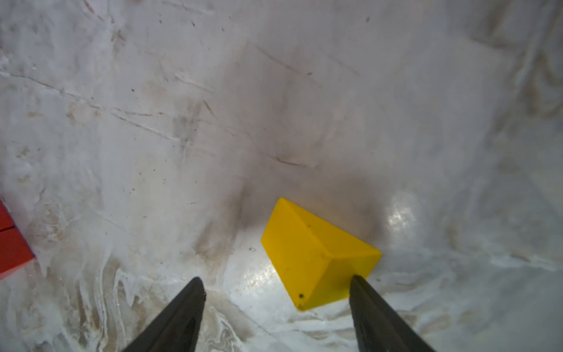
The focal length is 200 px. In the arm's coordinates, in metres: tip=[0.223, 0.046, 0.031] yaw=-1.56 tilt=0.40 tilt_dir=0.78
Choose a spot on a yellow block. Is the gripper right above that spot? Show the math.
Yellow block: pixel (317, 255)
Going straight down, the gripper lands at: (285, 262)
Gap right in the image ~ 0.019 m
Gap up in the image ~ 0.022 m
Image right, in the arm's axes = (cos(yaw), sin(yaw)) = (cos(-1.56), sin(-1.56)) = (0.011, -1.000)
Image up, in the arm's axes = (-sin(yaw), cos(yaw)) = (1.000, 0.011)
Move = gap right * image right + gap up * image up = 0.019 * (0.011, -1.000) + 0.022 * (1.000, 0.011) = (0.022, -0.019) m
New position = tip + move = (0.223, 0.046) + (0.022, -0.019) = (0.245, 0.027) m
Distance to move = sqrt(0.022**2 + (-0.019)**2) = 0.029 m
Lined up (within 0.02 m)? 0.029 >= 0.02, so no
